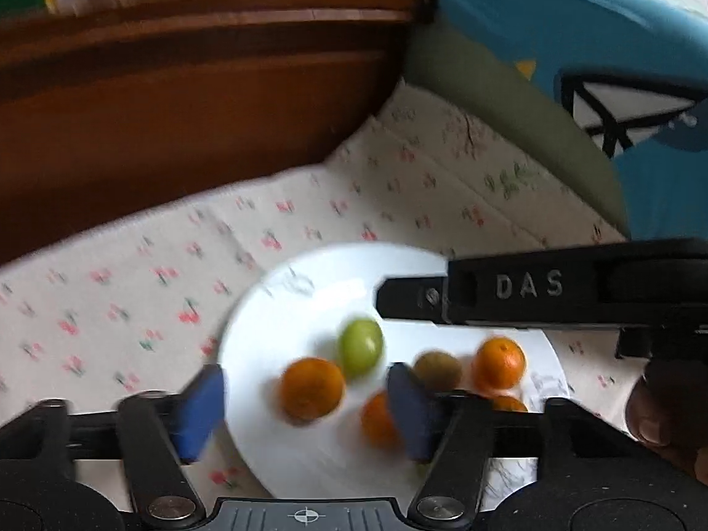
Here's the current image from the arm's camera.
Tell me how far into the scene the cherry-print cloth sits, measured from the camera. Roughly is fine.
0.27 meters.
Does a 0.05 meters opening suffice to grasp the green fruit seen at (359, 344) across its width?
Yes.
